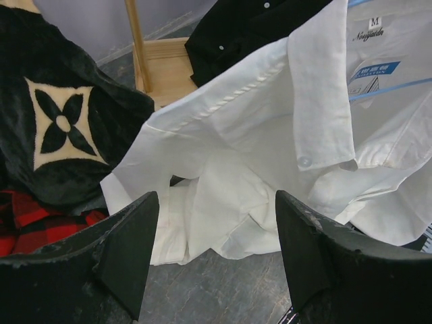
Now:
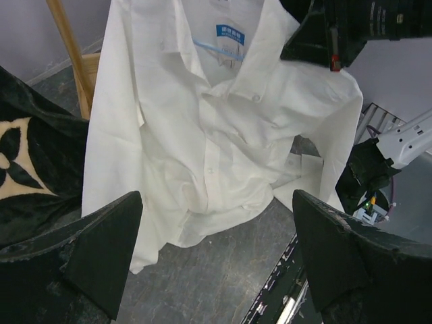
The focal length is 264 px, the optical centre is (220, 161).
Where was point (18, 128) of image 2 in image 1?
[81, 95]
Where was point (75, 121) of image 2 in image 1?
[133, 93]
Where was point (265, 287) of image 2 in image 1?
hidden
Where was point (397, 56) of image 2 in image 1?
out of view
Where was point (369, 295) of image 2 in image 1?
on the gripper
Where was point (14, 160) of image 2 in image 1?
[74, 125]
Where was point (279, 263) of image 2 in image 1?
hidden
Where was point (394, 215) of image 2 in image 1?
out of view
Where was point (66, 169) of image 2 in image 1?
[119, 138]
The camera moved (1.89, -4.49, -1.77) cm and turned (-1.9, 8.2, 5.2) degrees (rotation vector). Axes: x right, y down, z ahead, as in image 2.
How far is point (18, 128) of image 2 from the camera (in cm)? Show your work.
Match in image 1: (81, 95)
Lens distortion: small
With the camera's turn undone = (81, 95) rotated by (1.9, -8.2, -5.2) degrees = (20, 95)
Disparity in y = 95 - 128 = -33 px
Pixels from centre = 95 - 161 = -66 px
Depth = (focal length × move down - pixels from centre × move ahead) / disparity = (264 × (-4.49) - (-66) × (-1.77)) / (-33) = (-1185.36 - 116.82) / (-33) = -1302.18 / (-33) = 39.5 cm
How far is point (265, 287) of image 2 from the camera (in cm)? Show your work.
Match in image 1: hidden, so can't triangulate
Depth by eye ≈ 47.5 cm
